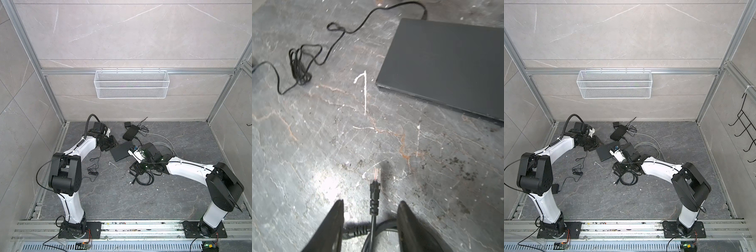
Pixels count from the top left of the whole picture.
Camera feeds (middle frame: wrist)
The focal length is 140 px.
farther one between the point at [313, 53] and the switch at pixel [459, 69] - The point at [313, 53]
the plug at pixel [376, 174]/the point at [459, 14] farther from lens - The point at [459, 14]
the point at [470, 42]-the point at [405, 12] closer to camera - The point at [470, 42]
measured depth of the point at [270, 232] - 191 mm
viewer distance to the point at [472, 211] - 156 mm
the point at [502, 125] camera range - 171 mm
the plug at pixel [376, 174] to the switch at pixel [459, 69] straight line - 155 mm
